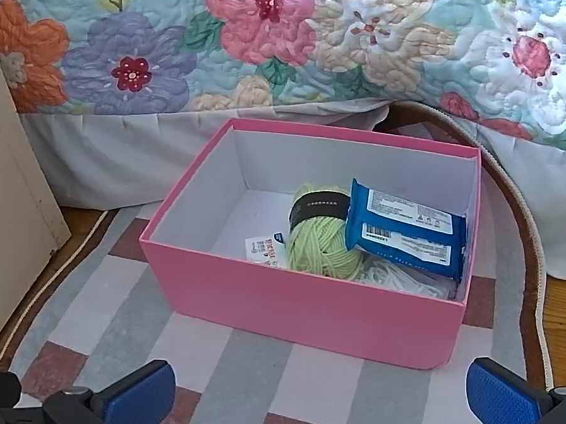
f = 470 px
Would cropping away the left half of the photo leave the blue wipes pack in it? Yes
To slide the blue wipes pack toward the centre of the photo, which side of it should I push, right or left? Right
